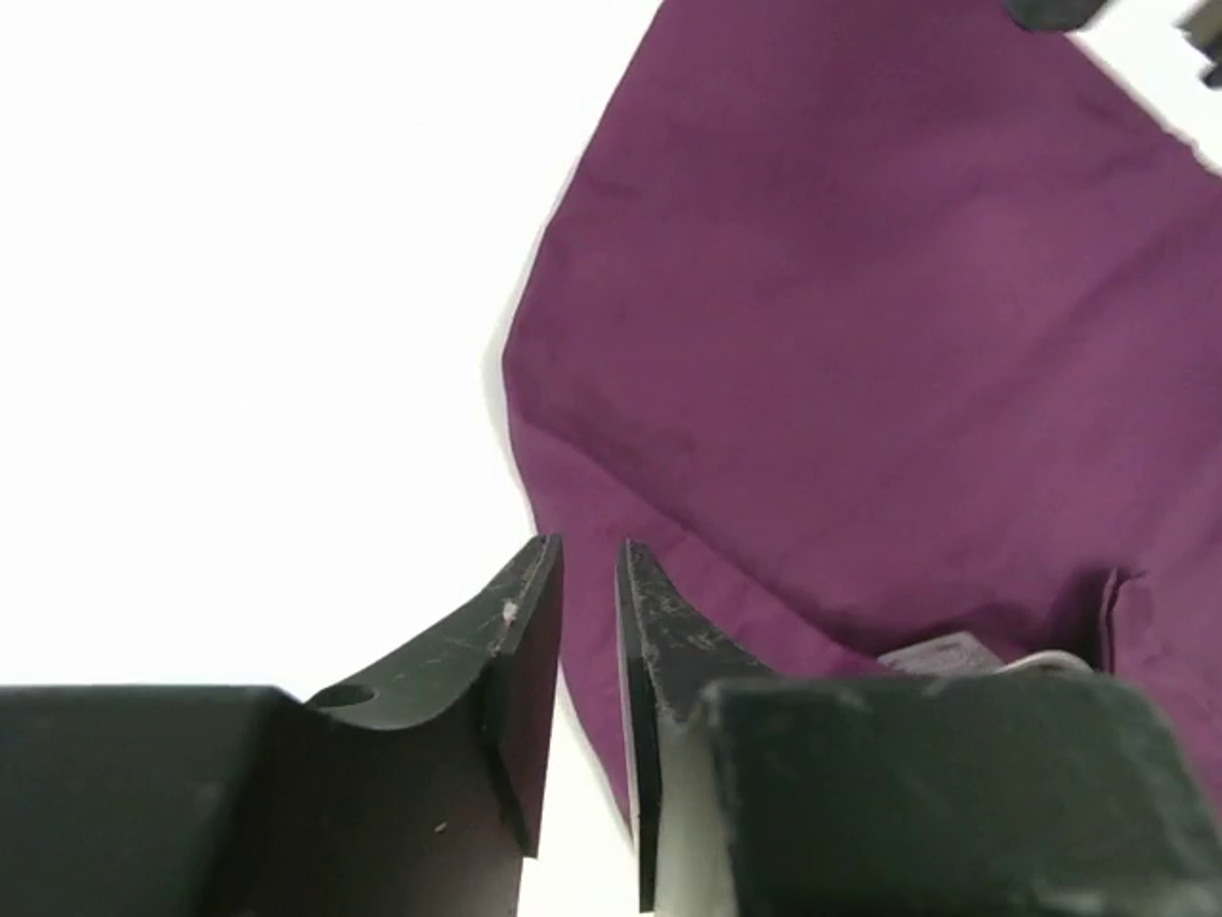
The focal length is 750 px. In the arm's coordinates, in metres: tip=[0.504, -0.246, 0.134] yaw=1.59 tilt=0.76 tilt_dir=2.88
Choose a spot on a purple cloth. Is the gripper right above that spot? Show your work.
Purple cloth: pixel (867, 335)
Where the gripper would land: (516, 466)
Offset right in the picture: about 0.131 m
Offset up in the picture: about 0.042 m
Picture right, in the arm's axes = (cos(yaw), sin(yaw)) = (cos(1.59), sin(1.59)) = (-0.019, 1.000)
Picture up, in the arm's axes = (-sin(yaw), cos(yaw)) = (-1.000, -0.019)
Move = offset right * picture right + offset up * picture up = 0.131 * (-0.019, 1.000) + 0.042 * (-1.000, -0.019) = (-0.044, 0.130) m
New position = tip + move = (0.504, -0.246) + (-0.044, 0.130) = (0.460, -0.116) m
Length of the move = sqrt((-0.044)^2 + 0.130^2) = 0.137 m
Lined up (within 0.02 m)? 0.137 >= 0.02, so no
